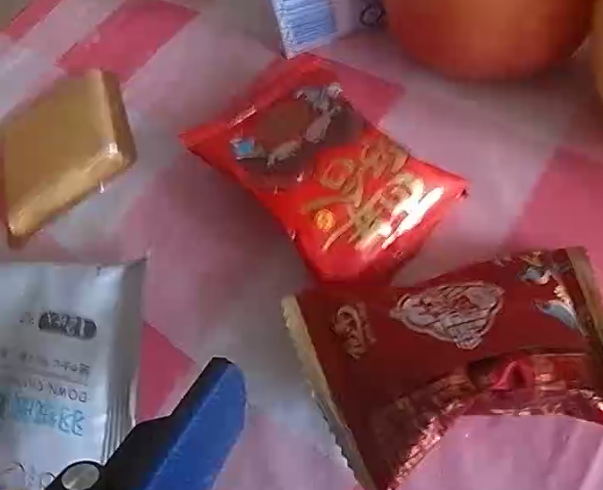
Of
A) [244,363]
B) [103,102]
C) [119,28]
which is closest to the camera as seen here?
[244,363]

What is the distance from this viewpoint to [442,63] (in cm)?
16.6

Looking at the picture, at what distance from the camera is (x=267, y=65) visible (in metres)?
0.20

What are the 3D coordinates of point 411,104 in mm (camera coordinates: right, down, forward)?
(36, -47, 177)

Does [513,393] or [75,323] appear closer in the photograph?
[513,393]

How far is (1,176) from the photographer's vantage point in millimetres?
211

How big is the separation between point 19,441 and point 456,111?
168 mm

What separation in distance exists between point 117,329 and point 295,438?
0.185 feet

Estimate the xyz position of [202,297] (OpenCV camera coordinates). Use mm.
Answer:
(-29, 15, 159)

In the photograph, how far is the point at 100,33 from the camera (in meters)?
0.25

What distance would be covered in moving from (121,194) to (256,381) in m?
0.09

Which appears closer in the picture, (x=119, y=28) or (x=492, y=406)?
(x=492, y=406)

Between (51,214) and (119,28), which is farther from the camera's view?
(119,28)

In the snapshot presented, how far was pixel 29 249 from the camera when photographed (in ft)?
0.61

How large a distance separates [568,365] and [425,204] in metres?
0.06

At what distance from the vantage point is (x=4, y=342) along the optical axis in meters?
0.15

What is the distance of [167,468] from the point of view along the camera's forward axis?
0.09 metres

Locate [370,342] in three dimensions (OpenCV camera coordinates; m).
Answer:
(0.014, 0.021, 0.117)

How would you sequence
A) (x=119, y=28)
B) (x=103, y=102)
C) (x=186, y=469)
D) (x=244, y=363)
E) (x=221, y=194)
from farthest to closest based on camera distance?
(x=119, y=28), (x=103, y=102), (x=221, y=194), (x=244, y=363), (x=186, y=469)

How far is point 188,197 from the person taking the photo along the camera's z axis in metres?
0.18

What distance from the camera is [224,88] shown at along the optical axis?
20.2 cm

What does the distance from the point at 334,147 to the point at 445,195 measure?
3.3 centimetres

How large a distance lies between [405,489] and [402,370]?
0.111 ft
